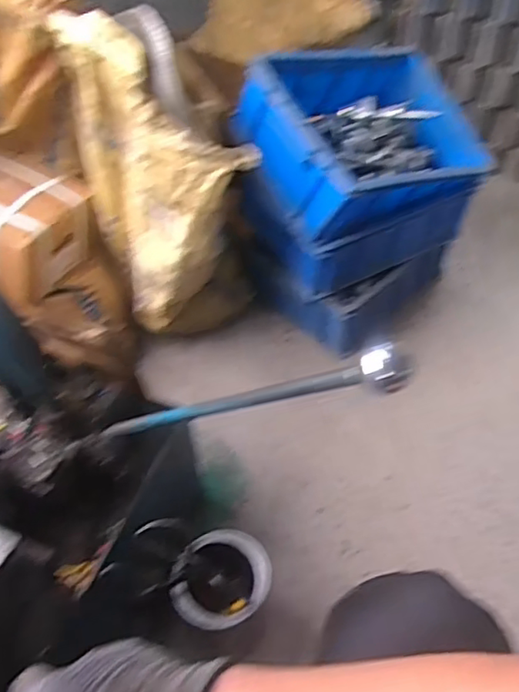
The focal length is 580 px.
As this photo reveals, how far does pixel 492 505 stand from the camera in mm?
982

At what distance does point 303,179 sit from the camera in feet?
3.085

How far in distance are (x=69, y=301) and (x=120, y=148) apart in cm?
28.2

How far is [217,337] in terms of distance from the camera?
1252 mm

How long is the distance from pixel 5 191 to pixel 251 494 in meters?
0.683

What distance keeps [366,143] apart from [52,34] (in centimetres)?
55.5

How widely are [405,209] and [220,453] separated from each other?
0.556 meters

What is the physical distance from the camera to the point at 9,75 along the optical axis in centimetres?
101.9

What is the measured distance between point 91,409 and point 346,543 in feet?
1.654

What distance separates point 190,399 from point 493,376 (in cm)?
60.2

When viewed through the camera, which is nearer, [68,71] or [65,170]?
[68,71]

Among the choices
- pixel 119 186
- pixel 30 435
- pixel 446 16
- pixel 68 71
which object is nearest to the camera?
pixel 30 435

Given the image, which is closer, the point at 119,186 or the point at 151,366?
the point at 119,186

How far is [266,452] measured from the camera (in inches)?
40.92

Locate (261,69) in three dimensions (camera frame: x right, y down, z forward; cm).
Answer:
(0.3, -44.5, 93.6)

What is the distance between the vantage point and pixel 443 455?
1.017 meters

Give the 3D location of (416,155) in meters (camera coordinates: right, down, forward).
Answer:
(0.291, -0.354, 1.080)

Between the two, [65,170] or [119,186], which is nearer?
[119,186]

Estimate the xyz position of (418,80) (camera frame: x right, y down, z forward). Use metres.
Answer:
(0.317, -0.529, 1.159)

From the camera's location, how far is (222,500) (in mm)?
1002

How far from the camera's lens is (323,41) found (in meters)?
1.579

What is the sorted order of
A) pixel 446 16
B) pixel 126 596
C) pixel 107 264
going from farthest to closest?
pixel 446 16 > pixel 107 264 > pixel 126 596

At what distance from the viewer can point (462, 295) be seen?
1377 millimetres
